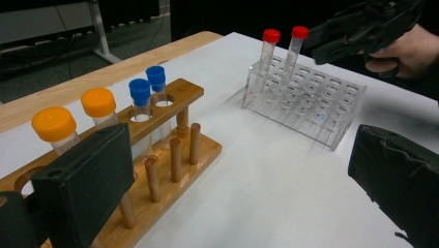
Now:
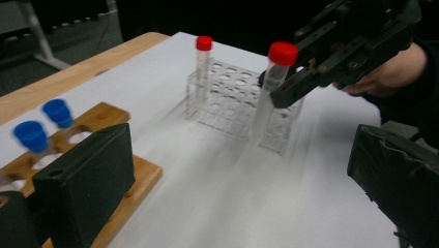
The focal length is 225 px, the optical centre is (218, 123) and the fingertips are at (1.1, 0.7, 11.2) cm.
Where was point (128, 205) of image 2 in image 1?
[193, 171]
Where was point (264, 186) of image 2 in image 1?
[316, 175]
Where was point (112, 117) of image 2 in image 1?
[190, 90]
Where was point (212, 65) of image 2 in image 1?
[272, 59]
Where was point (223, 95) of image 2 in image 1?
[280, 87]
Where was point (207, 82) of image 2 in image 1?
[267, 73]
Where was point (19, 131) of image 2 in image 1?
[132, 85]
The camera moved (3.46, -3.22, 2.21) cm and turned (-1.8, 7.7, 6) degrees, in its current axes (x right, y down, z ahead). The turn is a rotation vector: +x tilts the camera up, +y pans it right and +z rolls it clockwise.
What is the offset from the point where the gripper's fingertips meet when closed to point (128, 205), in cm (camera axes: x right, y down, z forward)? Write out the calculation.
Same point in image 1: (193, 171)
Lens distortion: small
Without the rotation = (193, 171) rotated by (1.8, -7.7, -6) degrees = (167, 169)
Parallax in x = 167 - 128 = 39 px
Pixels from centre = 167 - 218 = -51 px
Depth = (focal length × move right - pixels from centre × move ahead) / parallax = (225 × 3.46 - (-51) × 2.21) / 39 = (778.5 - (-112.71)) / 39 = 891.21 / 39 = 22.9 cm
Right of the camera = (x - centre x) × depth / focal length = (128 - 218) × 22.9 / 225 = -9.2 cm
Down from the camera = (y - centre y) × depth / focal length = (205 - 123) × 22.9 / 225 = 8.3 cm
Offset = (right, down, depth) - fingertips = (-9.2, 8.3, 22.9) - (1.1, 0.7, 11.2) = (-10.3, 7.6, 11.7) cm
Between the fingers? no
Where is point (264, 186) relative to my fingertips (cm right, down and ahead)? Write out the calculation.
Same point in image 1: (316, 175)
Lens distortion: small
Without the rotation = (316, 175) rotated by (1.8, -7.7, -6) degrees = (286, 157)
Parallax in y = 157 - 186 = -29 px
Pixels from centre = 157 - 123 = 34 px
Depth = (focal length × move down - pixels from centre × move ahead) / parallax = (225 × (-3.22) - 34 × 2.21) / (-29) = (-724.5 - 75.14) / (-29) = -799.64 / (-29) = 27.6 cm
Right of the camera = (x - centre x) × depth / focal length = (264 - 218) × 27.6 / 225 = 5.6 cm
Down from the camera = (y - centre y) × depth / focal length = (186 - 123) × 27.6 / 225 = 7.7 cm
Offset = (right, down, depth) - fingertips = (5.6, 7.7, 27.6) - (1.1, 0.7, 11.2) = (4.5, 7.0, 16.4) cm
Between the fingers? no
